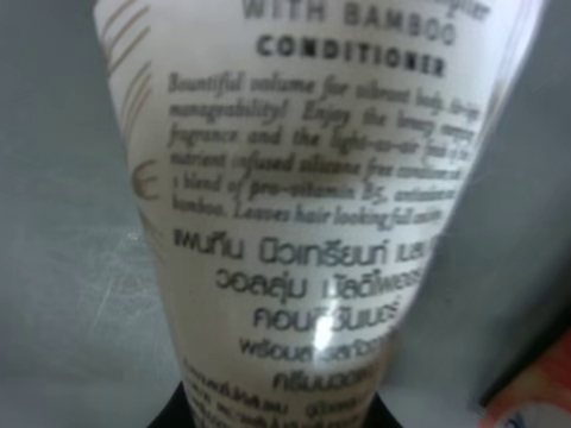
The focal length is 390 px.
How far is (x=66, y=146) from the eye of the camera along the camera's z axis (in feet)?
0.279

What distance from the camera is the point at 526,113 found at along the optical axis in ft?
0.271

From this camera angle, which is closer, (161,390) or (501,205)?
(501,205)

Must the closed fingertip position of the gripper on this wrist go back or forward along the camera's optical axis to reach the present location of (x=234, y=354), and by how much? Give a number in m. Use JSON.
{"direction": "back", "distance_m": 0.040}

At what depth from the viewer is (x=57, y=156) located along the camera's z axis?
3.38 inches

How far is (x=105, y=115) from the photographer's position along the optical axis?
82 mm

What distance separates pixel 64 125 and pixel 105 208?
0.021m

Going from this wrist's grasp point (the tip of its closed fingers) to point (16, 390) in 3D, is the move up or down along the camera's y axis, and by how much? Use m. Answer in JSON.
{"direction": "down", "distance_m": 0.020}

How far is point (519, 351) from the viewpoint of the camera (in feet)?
0.344

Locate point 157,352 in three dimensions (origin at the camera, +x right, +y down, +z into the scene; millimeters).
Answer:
(-36, 39, 107)

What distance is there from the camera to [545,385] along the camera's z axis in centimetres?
9.6

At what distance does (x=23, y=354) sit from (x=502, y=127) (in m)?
0.139

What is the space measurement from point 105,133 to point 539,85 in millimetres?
92

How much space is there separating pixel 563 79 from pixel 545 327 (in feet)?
0.203

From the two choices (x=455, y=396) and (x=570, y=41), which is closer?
(x=570, y=41)

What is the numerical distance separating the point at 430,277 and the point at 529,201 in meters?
0.028

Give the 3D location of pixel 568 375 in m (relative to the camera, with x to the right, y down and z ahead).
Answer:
(0.066, 0.038, 0.093)

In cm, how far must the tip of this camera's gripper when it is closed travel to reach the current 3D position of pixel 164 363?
3.3

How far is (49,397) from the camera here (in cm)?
11.4

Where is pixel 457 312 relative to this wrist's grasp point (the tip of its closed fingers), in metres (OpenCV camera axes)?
(0.050, -0.009, 0.006)

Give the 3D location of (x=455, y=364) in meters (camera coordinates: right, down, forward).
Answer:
(0.046, 0.041, 0.107)

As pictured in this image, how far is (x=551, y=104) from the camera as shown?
8.2 centimetres

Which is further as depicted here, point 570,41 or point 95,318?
point 95,318

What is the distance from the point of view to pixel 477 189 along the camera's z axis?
0.292 feet
